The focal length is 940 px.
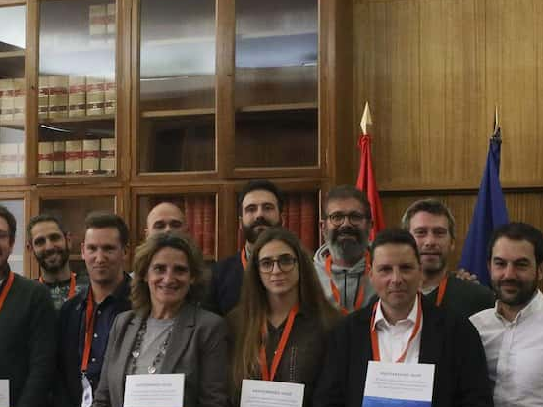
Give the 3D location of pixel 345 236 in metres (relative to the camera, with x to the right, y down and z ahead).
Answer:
(0.28, 0.13, 3.61)

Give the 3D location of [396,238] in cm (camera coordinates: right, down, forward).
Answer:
(38, 11, 290)

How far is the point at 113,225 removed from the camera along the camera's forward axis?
3496 millimetres

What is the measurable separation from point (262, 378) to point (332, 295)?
62 cm

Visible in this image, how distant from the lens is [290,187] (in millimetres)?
4794

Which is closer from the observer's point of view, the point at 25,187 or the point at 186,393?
the point at 186,393

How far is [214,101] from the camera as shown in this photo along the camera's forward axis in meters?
4.95

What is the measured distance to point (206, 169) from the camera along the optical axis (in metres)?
4.93

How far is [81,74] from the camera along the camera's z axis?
518 cm

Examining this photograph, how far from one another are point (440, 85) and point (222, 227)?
53.8 inches

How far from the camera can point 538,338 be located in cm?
291

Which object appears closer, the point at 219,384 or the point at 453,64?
the point at 219,384

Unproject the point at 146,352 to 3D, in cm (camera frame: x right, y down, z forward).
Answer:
(-41, 49, 304)

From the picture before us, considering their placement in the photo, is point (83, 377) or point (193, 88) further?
point (193, 88)

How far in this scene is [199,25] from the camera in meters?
5.03

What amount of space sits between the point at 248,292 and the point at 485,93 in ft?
7.68

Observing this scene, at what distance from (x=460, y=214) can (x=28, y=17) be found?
261 cm

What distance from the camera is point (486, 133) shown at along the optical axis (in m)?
4.96

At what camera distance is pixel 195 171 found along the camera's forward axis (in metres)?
4.94

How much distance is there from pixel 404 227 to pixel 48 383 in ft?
4.81

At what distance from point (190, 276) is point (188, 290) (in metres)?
0.06
